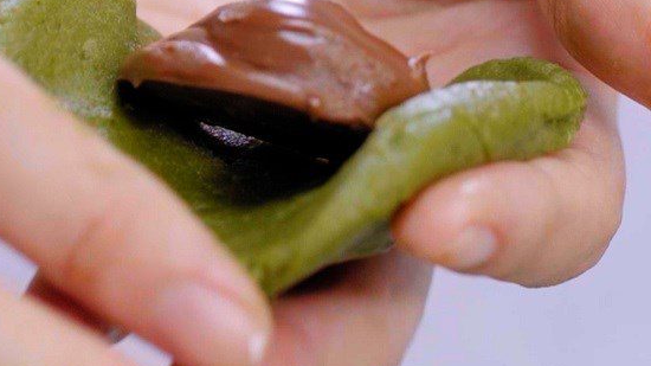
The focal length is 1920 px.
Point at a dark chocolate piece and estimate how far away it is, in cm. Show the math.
Position in the image: (277, 71)
Opposite edges: (126, 62), (426, 81)
Span in pixels = sqrt((426 - 126)**2 + (81 - 62)**2) = 301 px
Real span ~ 4.0 cm
Distance from the camera = focal length * real span / span in pixels = 1920 * 4.0 / 301 = 25.5 cm
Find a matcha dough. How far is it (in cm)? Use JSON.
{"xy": [260, 174], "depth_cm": 26.5}
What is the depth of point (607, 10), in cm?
25.9
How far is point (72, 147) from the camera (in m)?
0.230
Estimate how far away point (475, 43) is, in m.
0.312
